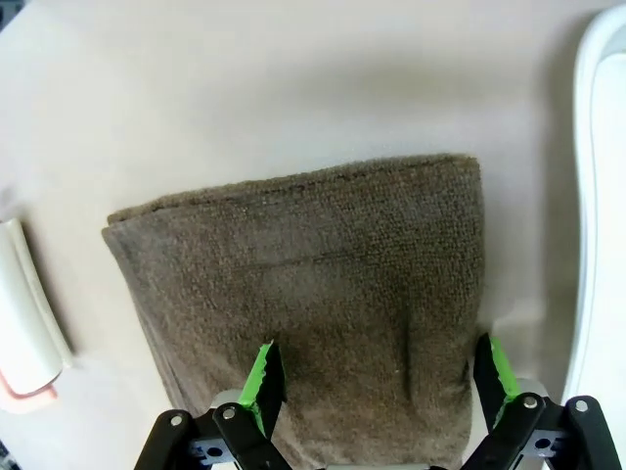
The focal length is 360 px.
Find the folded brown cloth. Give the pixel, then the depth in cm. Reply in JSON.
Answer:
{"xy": [304, 275], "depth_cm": 13.8}

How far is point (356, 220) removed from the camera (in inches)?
4.97

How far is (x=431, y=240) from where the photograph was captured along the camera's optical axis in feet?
0.401

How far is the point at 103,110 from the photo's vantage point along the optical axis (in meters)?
0.144

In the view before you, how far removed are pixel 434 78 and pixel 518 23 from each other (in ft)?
0.139

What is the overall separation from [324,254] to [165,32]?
0.117 meters

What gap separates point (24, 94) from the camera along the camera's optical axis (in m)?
0.154

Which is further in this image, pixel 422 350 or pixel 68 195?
pixel 68 195

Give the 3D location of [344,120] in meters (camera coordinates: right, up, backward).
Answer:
(0.013, 0.045, -0.123)

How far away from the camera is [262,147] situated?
13.3 centimetres

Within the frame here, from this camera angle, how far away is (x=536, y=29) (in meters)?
0.095

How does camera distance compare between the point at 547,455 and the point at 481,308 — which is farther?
the point at 481,308

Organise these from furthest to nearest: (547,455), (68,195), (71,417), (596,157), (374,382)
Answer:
1. (71,417)
2. (68,195)
3. (374,382)
4. (596,157)
5. (547,455)

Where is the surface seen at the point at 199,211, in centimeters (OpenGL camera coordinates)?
(-4.4, 1.4, -13.8)

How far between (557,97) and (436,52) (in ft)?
0.161

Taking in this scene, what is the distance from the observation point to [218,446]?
8.7cm

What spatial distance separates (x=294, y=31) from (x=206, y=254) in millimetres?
95

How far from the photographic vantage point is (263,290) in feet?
0.472
